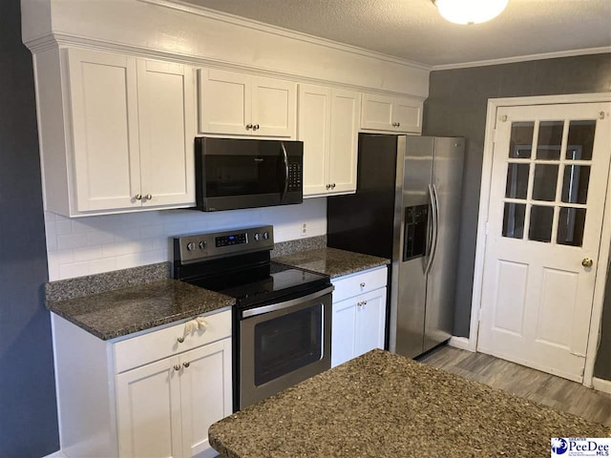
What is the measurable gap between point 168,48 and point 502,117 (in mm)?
2547

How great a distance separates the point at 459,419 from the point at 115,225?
1.99 meters

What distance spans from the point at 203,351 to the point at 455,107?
2.77 m

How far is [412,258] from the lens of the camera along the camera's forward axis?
357 cm

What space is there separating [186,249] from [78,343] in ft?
2.59

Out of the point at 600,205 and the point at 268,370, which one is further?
the point at 600,205

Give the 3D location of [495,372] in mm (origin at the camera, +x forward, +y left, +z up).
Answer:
(3699, -1451, -1100)

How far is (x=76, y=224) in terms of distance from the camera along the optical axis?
247 centimetres

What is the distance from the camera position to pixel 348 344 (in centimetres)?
325

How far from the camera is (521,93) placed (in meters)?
3.55

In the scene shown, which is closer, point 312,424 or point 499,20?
point 312,424

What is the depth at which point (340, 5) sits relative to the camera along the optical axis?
2.30 metres

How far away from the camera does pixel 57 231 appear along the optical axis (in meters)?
2.41

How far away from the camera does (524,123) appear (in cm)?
359

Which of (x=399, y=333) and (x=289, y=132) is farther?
(x=399, y=333)

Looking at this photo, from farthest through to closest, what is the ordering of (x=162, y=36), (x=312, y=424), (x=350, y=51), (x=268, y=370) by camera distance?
(x=350, y=51)
(x=268, y=370)
(x=162, y=36)
(x=312, y=424)

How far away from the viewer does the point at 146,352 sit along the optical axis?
7.08 ft

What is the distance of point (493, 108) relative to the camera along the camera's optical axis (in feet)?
12.1

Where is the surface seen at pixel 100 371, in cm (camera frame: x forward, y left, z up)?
(213, 90, -63)

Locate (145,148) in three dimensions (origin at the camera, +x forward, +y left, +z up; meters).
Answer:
(2.32, 0.77, 0.39)

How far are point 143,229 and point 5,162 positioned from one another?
0.75 metres

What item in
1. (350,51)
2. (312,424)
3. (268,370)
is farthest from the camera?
(350,51)

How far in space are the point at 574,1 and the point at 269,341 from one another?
2239 millimetres
